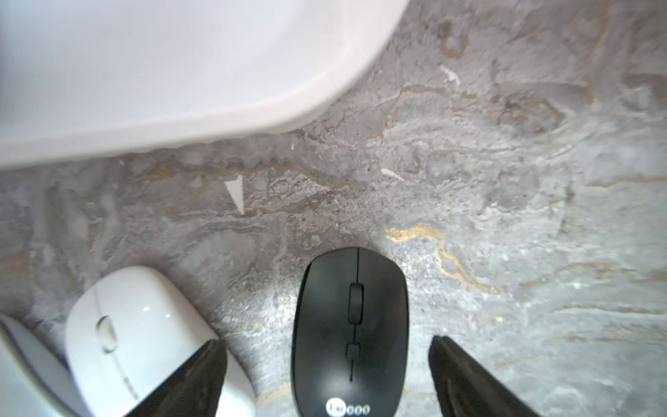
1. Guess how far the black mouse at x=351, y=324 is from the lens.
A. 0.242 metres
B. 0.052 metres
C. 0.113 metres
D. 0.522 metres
C.
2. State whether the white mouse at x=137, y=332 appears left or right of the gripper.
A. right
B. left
B.
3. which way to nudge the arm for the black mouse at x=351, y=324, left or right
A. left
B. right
B.
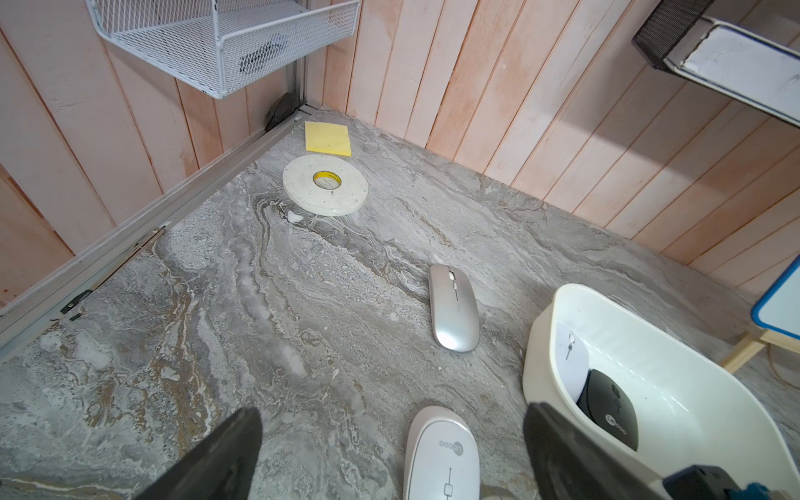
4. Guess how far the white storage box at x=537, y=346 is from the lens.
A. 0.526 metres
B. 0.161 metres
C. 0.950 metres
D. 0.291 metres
D.
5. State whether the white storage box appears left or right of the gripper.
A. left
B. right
B.
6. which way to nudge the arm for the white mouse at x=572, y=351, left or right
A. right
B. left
A.
